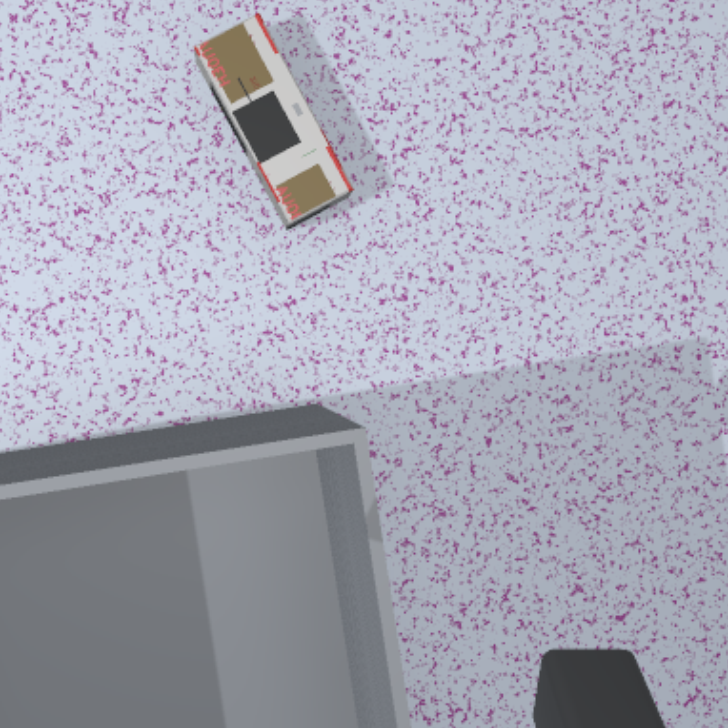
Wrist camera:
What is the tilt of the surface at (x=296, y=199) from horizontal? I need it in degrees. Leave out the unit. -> 0
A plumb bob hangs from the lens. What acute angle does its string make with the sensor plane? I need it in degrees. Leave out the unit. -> 82
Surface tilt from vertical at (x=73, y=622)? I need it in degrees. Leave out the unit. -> 90
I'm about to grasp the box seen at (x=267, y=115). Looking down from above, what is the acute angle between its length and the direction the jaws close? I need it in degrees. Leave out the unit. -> 61
